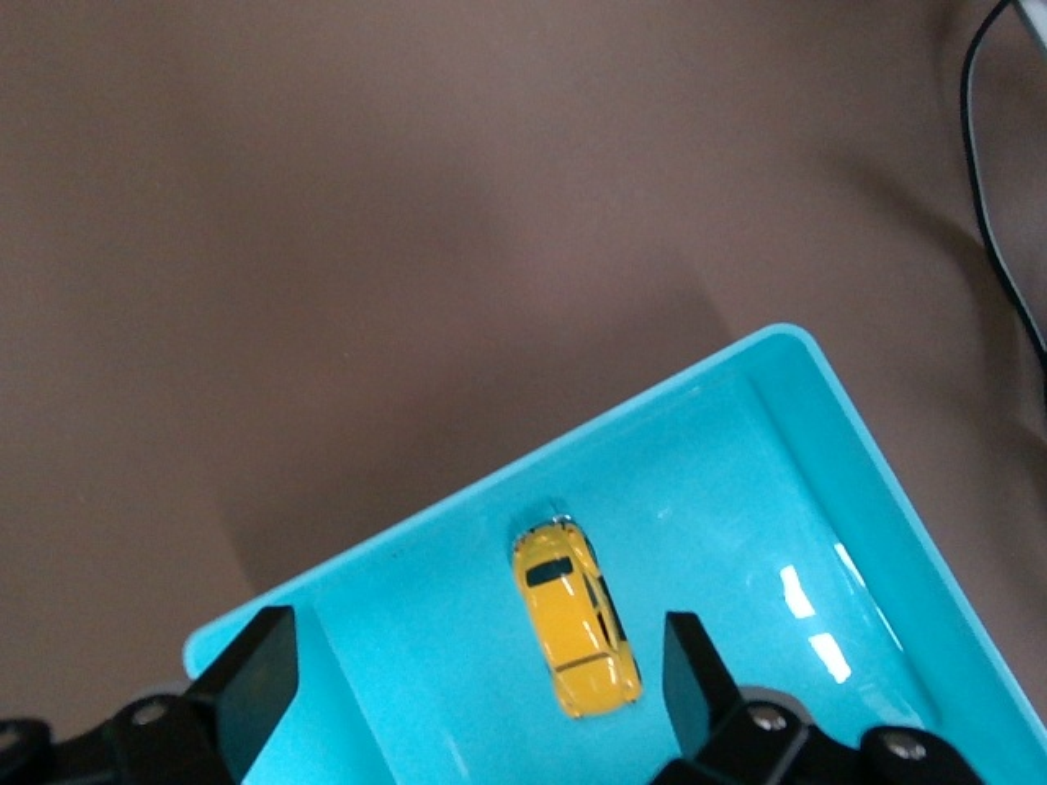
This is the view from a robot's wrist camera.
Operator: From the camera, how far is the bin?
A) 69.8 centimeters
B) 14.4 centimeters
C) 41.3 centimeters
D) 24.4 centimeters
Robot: D)
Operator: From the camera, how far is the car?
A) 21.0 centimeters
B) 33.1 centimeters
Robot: B)
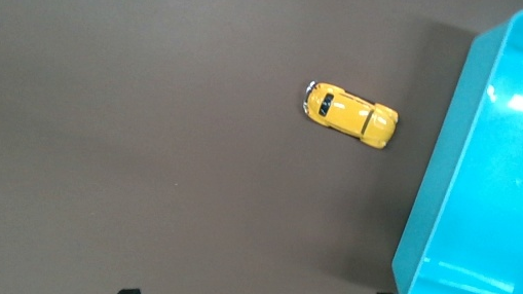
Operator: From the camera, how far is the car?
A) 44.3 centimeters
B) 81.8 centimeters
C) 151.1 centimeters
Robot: A)
